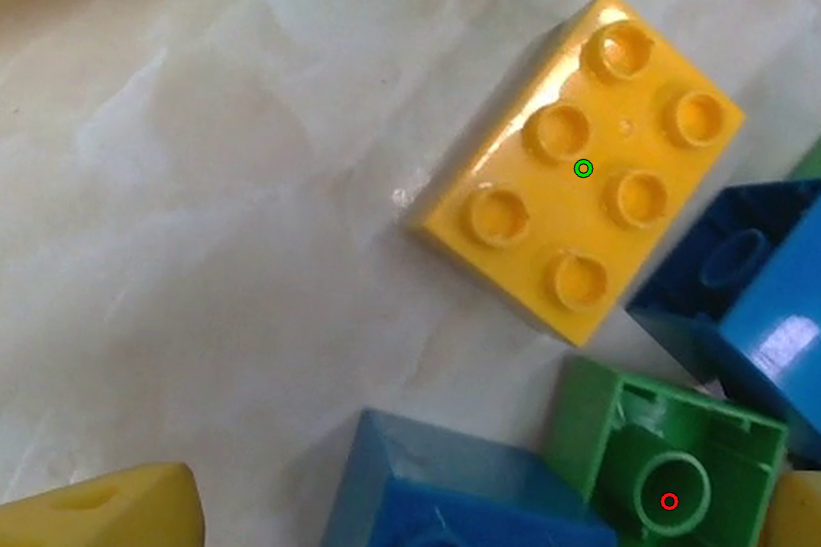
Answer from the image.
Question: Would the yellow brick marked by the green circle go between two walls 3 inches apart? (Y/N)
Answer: Y.

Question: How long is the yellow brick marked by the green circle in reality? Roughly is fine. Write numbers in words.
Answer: Two inches.

